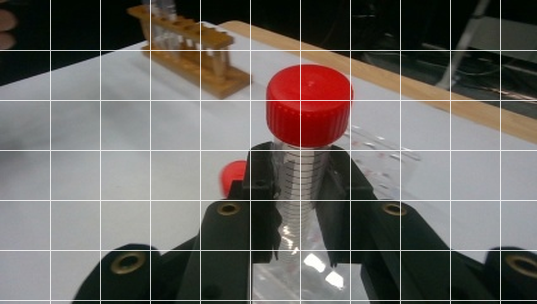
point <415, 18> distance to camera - 1.53 meters
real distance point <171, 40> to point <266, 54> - 0.17 meters
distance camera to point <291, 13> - 1.53 meters
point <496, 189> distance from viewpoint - 0.28 meters
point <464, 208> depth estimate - 0.27 meters
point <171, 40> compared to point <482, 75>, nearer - point <171, 40>
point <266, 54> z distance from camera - 0.53 meters
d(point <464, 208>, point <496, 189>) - 0.05 meters
